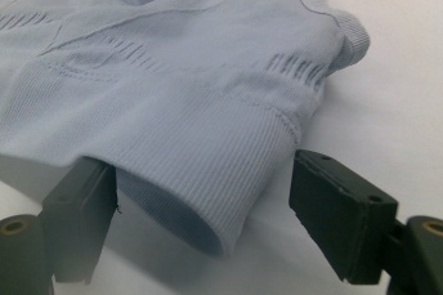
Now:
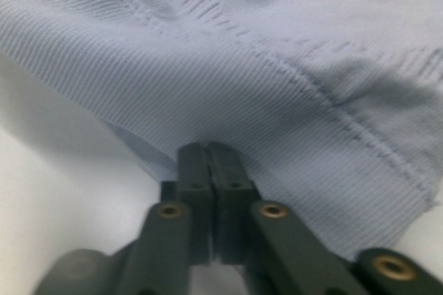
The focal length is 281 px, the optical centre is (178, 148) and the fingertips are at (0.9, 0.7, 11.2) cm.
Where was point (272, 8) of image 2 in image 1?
[184, 42]
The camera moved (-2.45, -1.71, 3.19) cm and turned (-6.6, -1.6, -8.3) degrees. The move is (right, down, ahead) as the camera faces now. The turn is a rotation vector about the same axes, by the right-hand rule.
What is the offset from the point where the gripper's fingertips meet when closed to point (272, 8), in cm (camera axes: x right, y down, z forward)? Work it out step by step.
In image 1: (184, 42)
Lens distortion: small
Without the rotation = (184, 42) rotated by (6.6, 1.6, 8.3) degrees = (211, 6)
Parallax in x = 211 - 272 = -61 px
Pixels from centre = 211 - 178 = 33 px
Depth = (focal length · move right - pixels from centre · move ahead) / parallax = (281 · (-2.45) - 33 · 3.19) / (-61) = (-688.45 - 105.27) / (-61) = -793.72 / (-61) = 13.0 cm
Right of the camera = (x - centre x) · depth / focal length = (272 - 178) · 13.0 / 281 = 4.3 cm
Down from the camera = (y - centre y) · depth / focal length = (8 - 148) · 13.0 / 281 = -6.5 cm
From the fingertips = (right, down, depth) - fingertips = (4.3, -6.5, 13.0) - (0.9, 0.7, 11.2) = (3.4, -7.2, 1.8) cm
Is that point where the fingertips would close? no
